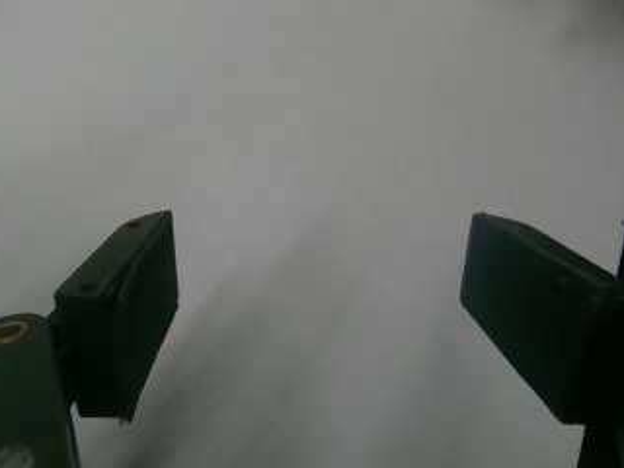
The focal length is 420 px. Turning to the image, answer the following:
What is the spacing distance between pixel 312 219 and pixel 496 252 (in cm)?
7.5

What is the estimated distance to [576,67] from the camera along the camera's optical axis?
24.3cm

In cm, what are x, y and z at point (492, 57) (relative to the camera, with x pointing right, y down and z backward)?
(9.4, -9.3, -23.0)

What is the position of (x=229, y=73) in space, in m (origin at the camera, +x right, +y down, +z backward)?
(-0.036, -0.070, -0.180)

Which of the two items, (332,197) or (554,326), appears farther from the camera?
(332,197)

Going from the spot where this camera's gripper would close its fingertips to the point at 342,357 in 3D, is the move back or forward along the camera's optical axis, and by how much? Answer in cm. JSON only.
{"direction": "forward", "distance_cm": 2.5}

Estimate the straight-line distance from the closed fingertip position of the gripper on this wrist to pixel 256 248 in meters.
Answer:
0.040

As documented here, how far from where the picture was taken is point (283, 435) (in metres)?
0.122

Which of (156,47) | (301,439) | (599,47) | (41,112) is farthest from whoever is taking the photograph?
(599,47)

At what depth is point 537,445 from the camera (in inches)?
5.50

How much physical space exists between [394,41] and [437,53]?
0.075 ft

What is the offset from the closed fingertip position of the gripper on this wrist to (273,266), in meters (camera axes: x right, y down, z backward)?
(-0.014, 0.009, -0.033)

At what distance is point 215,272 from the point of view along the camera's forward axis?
139 millimetres

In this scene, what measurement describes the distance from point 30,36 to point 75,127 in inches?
2.06

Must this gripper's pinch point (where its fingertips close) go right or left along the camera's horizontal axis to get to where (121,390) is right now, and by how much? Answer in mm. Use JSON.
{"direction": "left", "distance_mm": 32}

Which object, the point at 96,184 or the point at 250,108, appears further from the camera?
the point at 250,108

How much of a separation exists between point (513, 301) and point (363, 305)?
0.209 ft

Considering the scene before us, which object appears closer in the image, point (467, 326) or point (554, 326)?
point (554, 326)

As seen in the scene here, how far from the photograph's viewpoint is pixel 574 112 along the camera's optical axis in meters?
0.224

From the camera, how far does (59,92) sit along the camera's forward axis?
15.5cm

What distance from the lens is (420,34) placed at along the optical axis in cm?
22.5

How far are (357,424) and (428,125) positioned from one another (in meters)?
0.130

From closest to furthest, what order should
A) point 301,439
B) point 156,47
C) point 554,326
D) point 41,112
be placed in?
1. point 554,326
2. point 301,439
3. point 41,112
4. point 156,47

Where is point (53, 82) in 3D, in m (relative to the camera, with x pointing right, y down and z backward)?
(-0.101, -0.059, -0.156)

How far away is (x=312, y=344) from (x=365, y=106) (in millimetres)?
110

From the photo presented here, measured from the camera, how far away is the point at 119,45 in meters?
0.173

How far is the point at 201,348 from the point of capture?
12.7 centimetres
